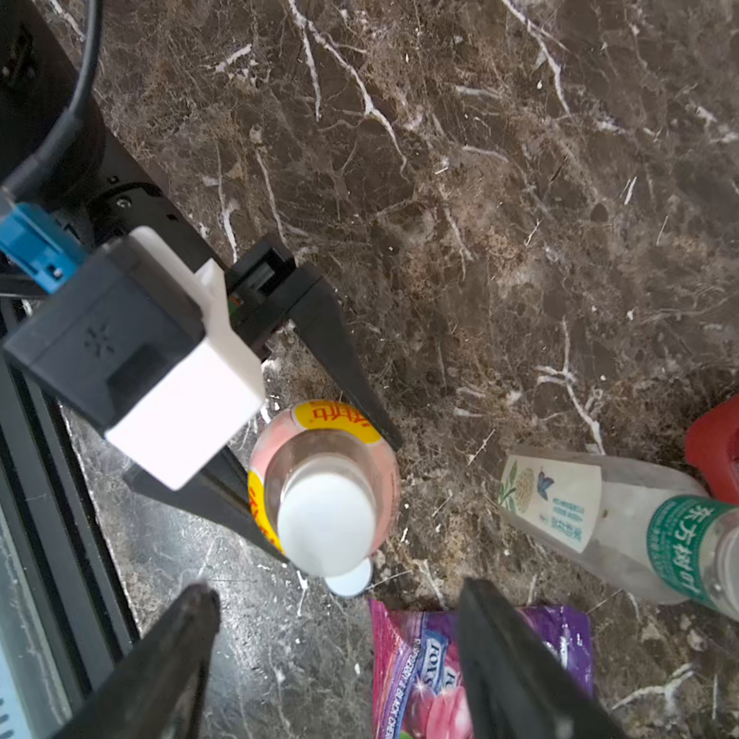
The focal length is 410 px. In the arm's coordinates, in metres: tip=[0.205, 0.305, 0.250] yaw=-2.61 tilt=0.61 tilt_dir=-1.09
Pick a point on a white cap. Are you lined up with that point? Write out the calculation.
White cap: at (313, 542)
Going straight down, the gripper lands at: (337, 551)
Gap right in the image ≈ -0.008 m
Gap up in the image ≈ 0.002 m
Image right, in the arm's axes = (cos(yaw), sin(yaw)) = (cos(-2.61), sin(-2.61)) = (-0.862, -0.507)
Image up, in the arm's axes = (-sin(yaw), cos(yaw)) = (0.507, -0.862)
Move = gap right × image right + gap up × image up = -0.008 × (-0.862, -0.507) + 0.002 × (0.507, -0.862) = (0.008, 0.002) m
New position = tip + move = (0.205, 0.305) + (0.008, 0.002) = (0.213, 0.307) m
Length of the move = √(0.008² + 0.002²) = 0.008 m
Lined up (within 0.02 m)? 0.008 < 0.02, so yes
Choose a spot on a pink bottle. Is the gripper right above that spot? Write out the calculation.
Pink bottle: at (355, 494)
Going straight down, the gripper lands at: (337, 551)
Gap right in the image ≈ 0.006 m
Gap up in the image ≈ 0.018 m
Image right, in the arm's axes = (cos(yaw), sin(yaw)) = (cos(-2.61), sin(-2.61)) = (-0.862, -0.507)
Image up, in the arm's axes = (-sin(yaw), cos(yaw)) = (0.507, -0.862)
Move = gap right × image right + gap up × image up = 0.006 × (-0.862, -0.507) + 0.018 × (0.507, -0.862) = (0.004, -0.019) m
New position = tip + move = (0.205, 0.305) + (0.004, -0.019) = (0.209, 0.286) m
Length of the move = √(0.004² + (-0.019)²) = 0.019 m
Lined up (within 0.02 m)? 0.019 < 0.02, so yes
